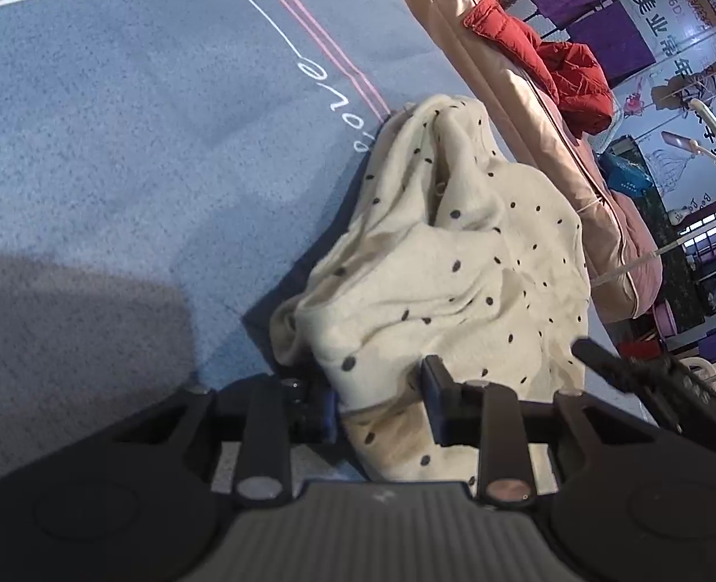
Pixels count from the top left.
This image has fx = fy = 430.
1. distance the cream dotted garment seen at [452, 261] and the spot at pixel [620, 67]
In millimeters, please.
1892 millimeters
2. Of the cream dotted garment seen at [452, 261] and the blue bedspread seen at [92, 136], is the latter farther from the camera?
no
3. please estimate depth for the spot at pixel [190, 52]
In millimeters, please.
133 millimeters
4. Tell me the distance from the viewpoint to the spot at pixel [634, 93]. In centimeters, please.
253.9 centimeters
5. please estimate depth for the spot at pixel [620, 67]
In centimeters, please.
137.1 centimeters
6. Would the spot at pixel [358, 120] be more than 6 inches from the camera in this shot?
yes
